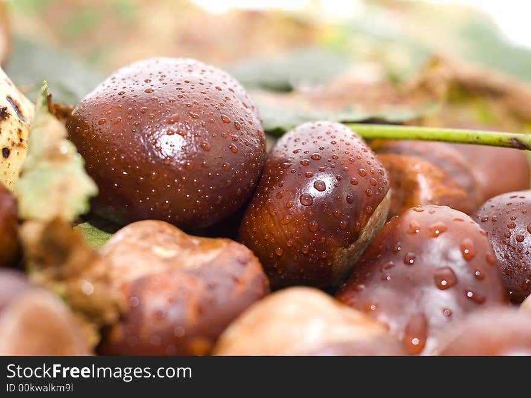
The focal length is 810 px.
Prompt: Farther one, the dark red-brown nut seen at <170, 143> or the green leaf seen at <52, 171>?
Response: The dark red-brown nut, by depth.

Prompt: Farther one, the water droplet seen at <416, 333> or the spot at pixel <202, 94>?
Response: The spot at pixel <202, 94>, by depth.

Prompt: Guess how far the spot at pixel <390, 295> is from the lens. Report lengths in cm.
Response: It's 12.7 cm away.

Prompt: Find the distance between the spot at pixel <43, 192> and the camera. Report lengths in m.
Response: It's 0.113 m away.

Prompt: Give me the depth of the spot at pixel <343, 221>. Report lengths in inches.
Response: Roughly 5.5 in.

